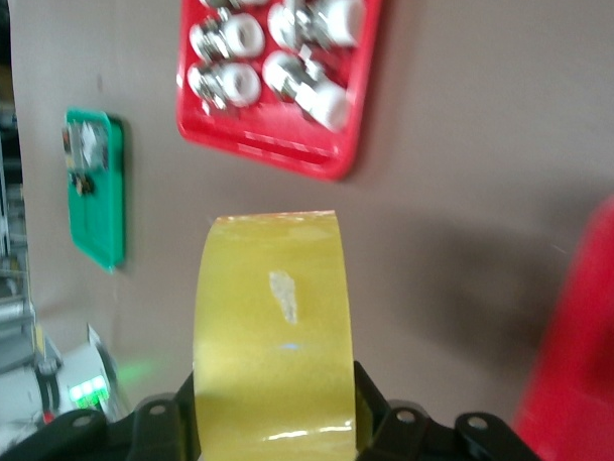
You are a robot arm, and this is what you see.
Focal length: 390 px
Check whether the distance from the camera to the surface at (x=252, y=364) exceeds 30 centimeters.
no

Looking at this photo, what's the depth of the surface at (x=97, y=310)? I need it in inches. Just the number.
40.2

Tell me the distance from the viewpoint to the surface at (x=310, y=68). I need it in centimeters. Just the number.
38.7

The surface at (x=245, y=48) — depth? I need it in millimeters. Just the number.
459

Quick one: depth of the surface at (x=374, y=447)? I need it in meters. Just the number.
0.096

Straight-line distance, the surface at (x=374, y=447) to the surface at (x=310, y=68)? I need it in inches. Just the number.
14.3

